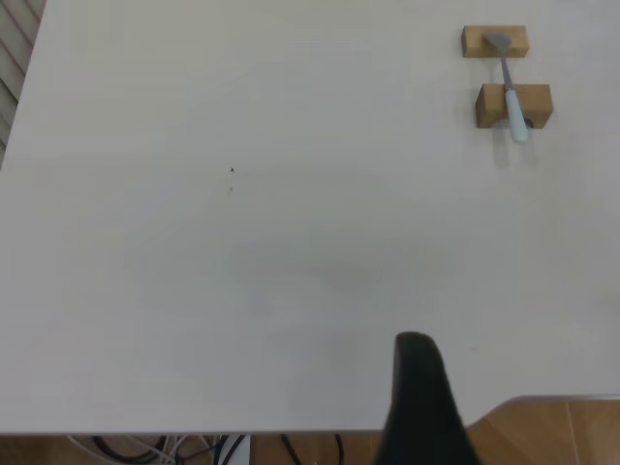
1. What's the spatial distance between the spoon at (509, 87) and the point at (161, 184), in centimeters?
33.1 centimetres
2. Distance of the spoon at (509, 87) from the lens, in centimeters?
54.4 centimetres
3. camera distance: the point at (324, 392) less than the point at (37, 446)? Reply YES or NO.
YES
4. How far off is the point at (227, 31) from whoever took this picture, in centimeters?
63.1 centimetres
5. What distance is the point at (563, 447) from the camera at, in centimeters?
121.0 centimetres
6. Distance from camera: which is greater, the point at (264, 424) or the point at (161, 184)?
The point at (161, 184)
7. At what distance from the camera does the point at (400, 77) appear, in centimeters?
59.8 centimetres
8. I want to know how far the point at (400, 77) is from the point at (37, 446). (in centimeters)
112.2 centimetres
